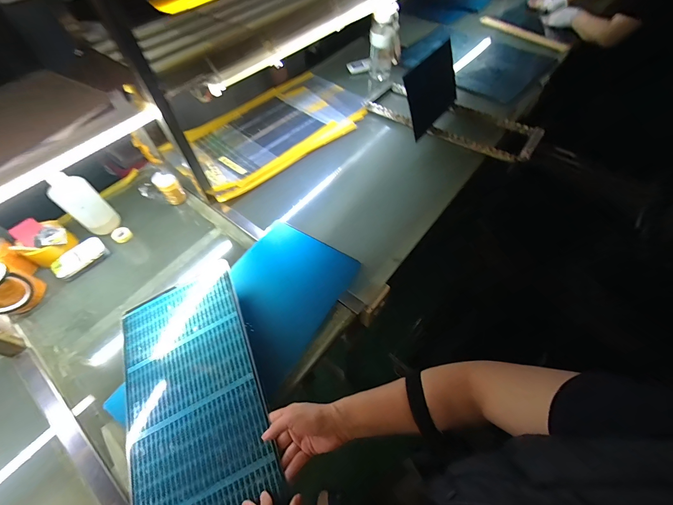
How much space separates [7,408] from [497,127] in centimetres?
173.1

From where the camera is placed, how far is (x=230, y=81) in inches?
25.93

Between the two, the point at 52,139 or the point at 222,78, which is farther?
the point at 222,78

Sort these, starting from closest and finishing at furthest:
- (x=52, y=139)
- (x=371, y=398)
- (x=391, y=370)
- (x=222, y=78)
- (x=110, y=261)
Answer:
(x=371, y=398)
(x=52, y=139)
(x=222, y=78)
(x=110, y=261)
(x=391, y=370)

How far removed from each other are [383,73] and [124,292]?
1221 millimetres

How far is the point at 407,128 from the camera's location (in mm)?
996

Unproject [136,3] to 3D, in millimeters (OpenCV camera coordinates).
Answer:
(-1300, -1618, 1913)

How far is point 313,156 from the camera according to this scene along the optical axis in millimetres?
1074

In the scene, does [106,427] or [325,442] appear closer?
[325,442]

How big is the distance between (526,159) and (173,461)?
1078 mm

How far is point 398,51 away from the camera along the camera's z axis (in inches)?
44.93

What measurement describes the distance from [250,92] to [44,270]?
162.6 cm

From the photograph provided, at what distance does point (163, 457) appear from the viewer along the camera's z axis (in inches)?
18.92

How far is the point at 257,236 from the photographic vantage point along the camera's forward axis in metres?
0.756

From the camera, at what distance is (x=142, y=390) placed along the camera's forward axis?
1.804 feet

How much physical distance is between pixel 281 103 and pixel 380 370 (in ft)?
3.549

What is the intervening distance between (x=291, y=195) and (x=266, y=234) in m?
0.398

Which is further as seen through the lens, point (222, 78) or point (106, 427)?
point (222, 78)

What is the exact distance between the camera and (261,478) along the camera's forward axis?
42.9 cm

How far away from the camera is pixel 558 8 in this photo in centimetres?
162.5

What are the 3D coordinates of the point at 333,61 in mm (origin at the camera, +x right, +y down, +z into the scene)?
(-15, -808, 1258)

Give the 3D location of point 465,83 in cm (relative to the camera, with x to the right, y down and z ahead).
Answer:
(61.8, -81.2, 144.1)

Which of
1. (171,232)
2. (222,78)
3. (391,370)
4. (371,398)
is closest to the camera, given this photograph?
(371,398)
